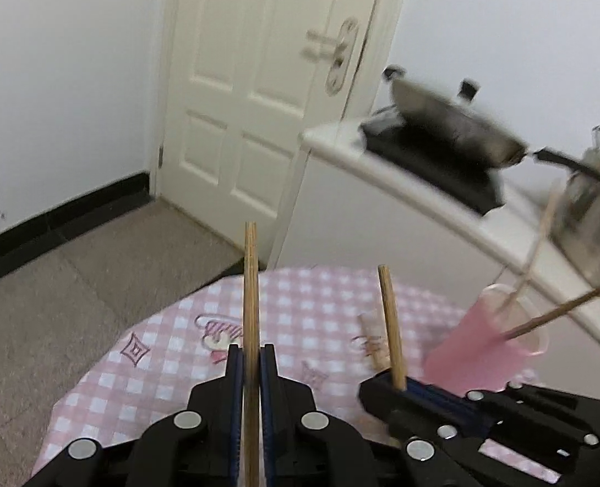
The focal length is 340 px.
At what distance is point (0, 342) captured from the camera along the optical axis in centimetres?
76.4

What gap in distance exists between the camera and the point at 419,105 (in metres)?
0.557

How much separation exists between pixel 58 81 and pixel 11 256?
758 mm

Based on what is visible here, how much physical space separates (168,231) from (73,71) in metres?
0.840

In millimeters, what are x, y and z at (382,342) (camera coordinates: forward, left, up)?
(334, -87, -100)

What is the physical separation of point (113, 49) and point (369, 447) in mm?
1527

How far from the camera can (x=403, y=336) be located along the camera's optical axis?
349 mm

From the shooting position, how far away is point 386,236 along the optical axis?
561mm

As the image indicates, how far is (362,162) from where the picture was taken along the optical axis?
53.9 cm

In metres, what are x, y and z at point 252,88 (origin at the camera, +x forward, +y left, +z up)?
(1.136, 0.153, 0.565)

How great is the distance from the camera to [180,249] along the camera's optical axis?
1.394 meters

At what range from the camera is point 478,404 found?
11.9 cm

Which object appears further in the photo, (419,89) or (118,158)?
(118,158)

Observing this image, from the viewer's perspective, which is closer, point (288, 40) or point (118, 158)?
point (288, 40)

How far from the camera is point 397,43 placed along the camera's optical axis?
82.9 centimetres

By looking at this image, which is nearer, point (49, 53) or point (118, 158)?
point (49, 53)

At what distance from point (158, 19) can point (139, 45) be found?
0.150 m
